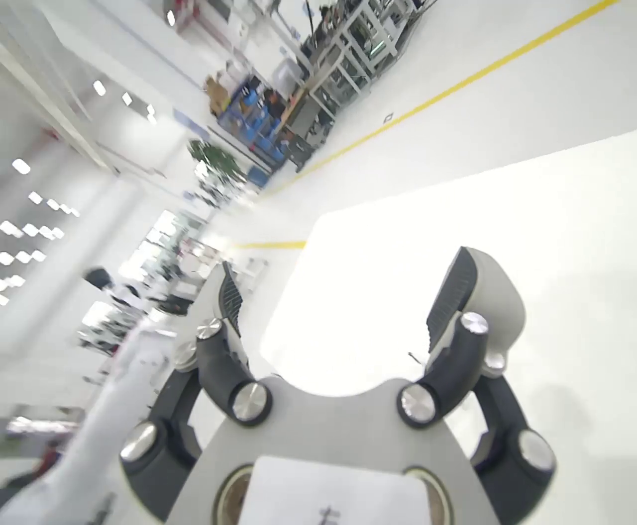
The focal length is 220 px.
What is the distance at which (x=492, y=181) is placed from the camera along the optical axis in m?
0.45

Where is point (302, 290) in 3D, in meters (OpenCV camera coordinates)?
(-0.123, 0.159, 0.781)

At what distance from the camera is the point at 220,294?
9.6cm

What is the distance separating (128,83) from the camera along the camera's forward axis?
396.2cm

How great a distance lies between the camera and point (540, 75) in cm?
131.7

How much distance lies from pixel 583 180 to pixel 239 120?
17.312ft

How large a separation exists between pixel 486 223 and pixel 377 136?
2407 mm

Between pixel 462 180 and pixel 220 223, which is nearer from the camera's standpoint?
pixel 462 180

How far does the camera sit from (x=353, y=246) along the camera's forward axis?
0.70 m

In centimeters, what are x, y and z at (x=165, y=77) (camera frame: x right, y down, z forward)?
(-307.1, -300.1, 395.4)

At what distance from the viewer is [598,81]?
3.474 feet

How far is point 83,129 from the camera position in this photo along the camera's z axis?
5.03m

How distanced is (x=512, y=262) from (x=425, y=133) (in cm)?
187.5

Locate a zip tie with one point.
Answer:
(414, 356)

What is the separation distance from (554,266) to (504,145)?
1.32 metres

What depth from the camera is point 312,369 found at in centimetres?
56.5

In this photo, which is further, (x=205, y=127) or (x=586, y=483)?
(x=205, y=127)

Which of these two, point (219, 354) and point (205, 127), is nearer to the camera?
point (219, 354)
